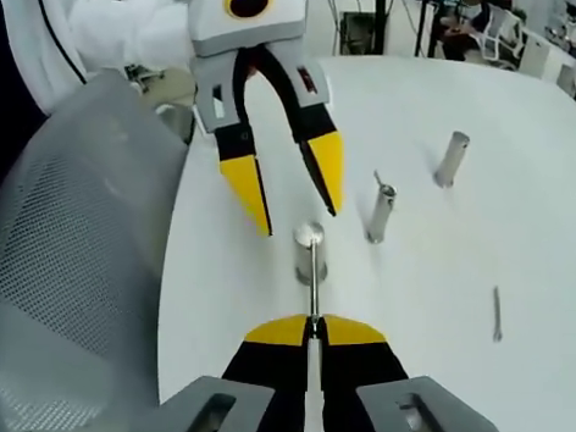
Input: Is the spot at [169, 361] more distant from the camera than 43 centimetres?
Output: Nope.
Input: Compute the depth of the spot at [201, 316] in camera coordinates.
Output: 19.8 centimetres.
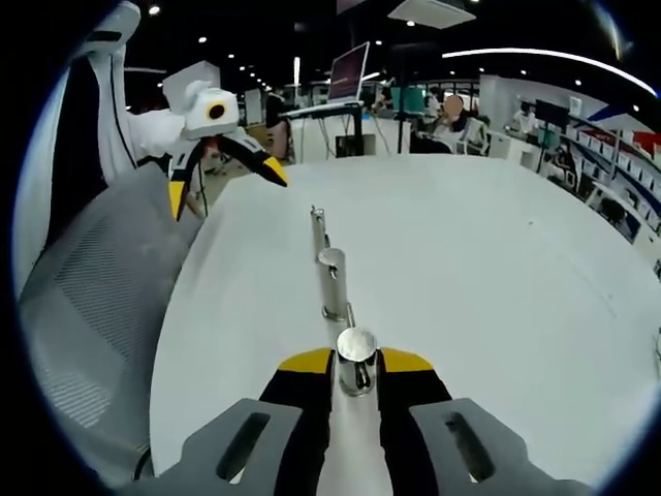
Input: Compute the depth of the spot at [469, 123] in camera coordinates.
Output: 219.2 centimetres.
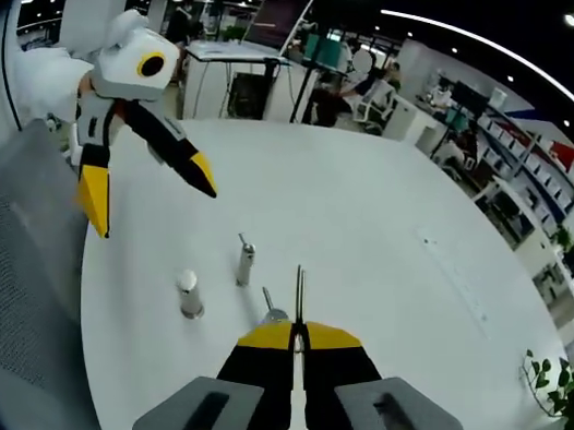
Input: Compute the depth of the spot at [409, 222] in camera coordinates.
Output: 45.2 centimetres.
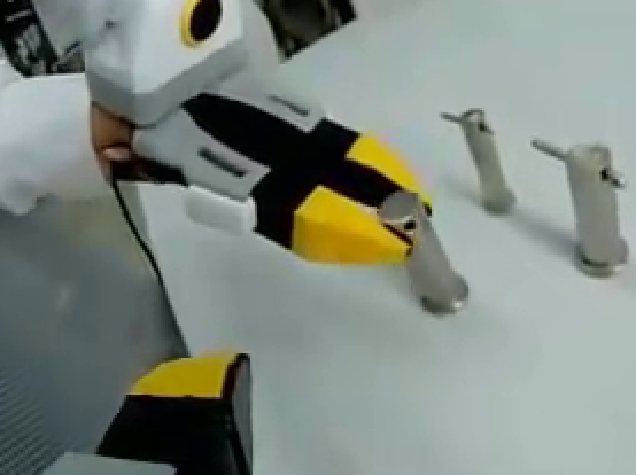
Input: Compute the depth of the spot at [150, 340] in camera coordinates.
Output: 32.0 centimetres.
